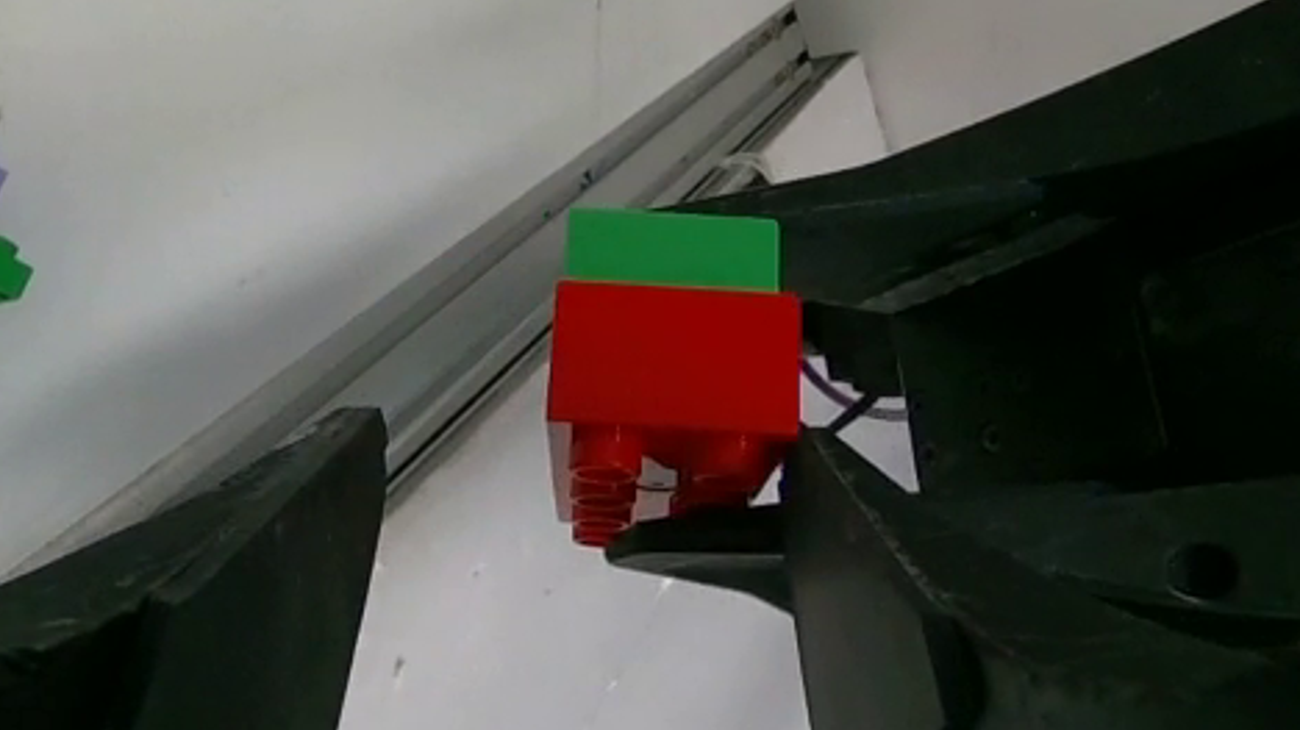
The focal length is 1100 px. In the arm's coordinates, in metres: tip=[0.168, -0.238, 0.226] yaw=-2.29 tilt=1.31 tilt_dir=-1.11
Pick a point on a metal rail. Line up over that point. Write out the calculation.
Metal rail: pixel (479, 309)
Going straight down, the gripper lands at: (575, 439)
Error right in the image ~ 0.215 m, after correcting for the viewing angle (in raw pixels, the point is left of the landing spot)
Error up in the image ~ 0.091 m
Image right, in the arm's axes = (cos(yaw), sin(yaw)) = (cos(-2.29), sin(-2.29)) = (-0.659, -0.752)
Image up, in the arm's axes = (-sin(yaw), cos(yaw)) = (0.752, -0.659)
Move = error right * image right + error up * image up = 0.215 * (-0.659, -0.752) + 0.091 * (0.752, -0.659) = (-0.073, -0.222) m
Goal = tip + move = (0.168, -0.238) + (-0.073, -0.222) = (0.095, -0.460) m
Distance to move = sqrt((-0.073)**2 + (-0.222)**2) = 0.234 m
Lined up already (within 0.02 m)? 0.234 >= 0.02, so no
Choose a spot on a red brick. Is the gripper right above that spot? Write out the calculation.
Red brick: pixel (676, 378)
Going straight down, the gripper lands at: (575, 439)
Error right in the image ~ -0.002 m
Error up in the image ~ 0.006 m
Image right, in the arm's axes = (cos(yaw), sin(yaw)) = (cos(-2.29), sin(-2.29)) = (-0.659, -0.752)
Image up, in the arm's axes = (-sin(yaw), cos(yaw)) = (0.752, -0.659)
Move = error right * image right + error up * image up = -0.002 * (-0.659, -0.752) + 0.006 * (0.752, -0.659) = (0.006, -0.002) m
Goal = tip + move = (0.168, -0.238) + (0.006, -0.002) = (0.174, -0.240) m
Distance to move = sqrt(0.006**2 + (-0.002)**2) = 0.006 m
Lined up (within 0.02 m)? 0.006 < 0.02, so yes
